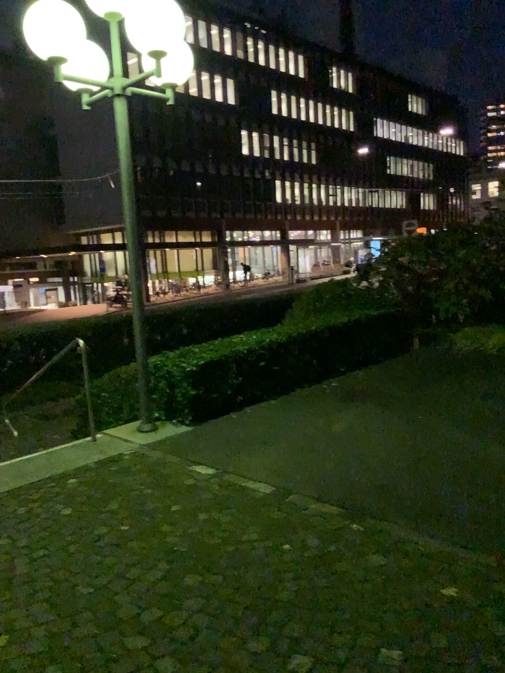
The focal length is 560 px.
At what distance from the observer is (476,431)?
4.85 metres

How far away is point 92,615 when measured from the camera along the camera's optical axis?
2537 millimetres

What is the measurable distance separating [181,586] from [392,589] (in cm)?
99

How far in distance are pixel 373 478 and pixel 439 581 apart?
1.34m

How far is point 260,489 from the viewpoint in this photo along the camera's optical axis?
12.7ft

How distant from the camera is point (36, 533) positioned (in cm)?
341

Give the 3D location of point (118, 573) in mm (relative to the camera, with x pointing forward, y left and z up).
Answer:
(2883, 683, -1254)

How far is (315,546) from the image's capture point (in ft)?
9.89

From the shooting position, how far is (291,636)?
2291 millimetres

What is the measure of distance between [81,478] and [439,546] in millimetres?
2656

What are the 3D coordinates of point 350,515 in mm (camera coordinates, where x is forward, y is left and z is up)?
(3369, -591, -1118)

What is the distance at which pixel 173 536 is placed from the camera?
325 centimetres

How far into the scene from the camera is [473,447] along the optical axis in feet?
14.6

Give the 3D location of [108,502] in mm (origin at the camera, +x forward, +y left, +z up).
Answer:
(3809, 974, -1175)

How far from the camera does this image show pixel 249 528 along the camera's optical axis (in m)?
3.29
